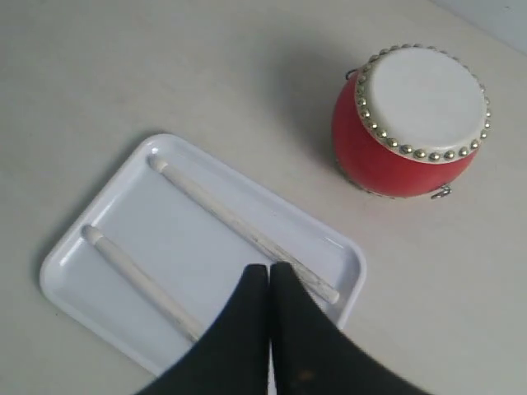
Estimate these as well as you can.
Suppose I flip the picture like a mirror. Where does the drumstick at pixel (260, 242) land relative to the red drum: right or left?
right
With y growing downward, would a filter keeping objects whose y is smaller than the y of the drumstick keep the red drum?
yes
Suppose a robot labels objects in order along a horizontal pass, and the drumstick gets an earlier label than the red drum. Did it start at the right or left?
left
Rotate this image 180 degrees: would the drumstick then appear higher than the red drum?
yes
